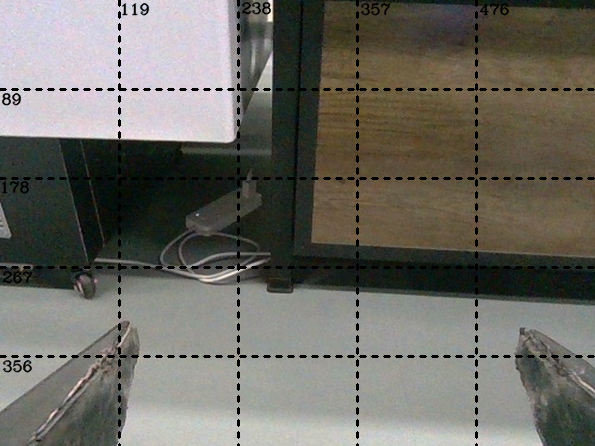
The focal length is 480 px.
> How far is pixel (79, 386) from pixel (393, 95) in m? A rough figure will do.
roughly 0.75m
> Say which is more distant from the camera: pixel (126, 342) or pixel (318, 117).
pixel (318, 117)
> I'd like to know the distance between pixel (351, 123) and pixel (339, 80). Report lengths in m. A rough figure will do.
roughly 0.07m
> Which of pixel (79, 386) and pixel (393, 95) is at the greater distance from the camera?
pixel (393, 95)
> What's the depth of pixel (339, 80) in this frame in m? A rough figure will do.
roughly 0.75m
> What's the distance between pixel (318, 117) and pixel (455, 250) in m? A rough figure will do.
roughly 0.36m
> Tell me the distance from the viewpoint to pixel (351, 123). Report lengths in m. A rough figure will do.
roughly 0.79m
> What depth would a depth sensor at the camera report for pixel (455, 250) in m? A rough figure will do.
roughly 0.90m
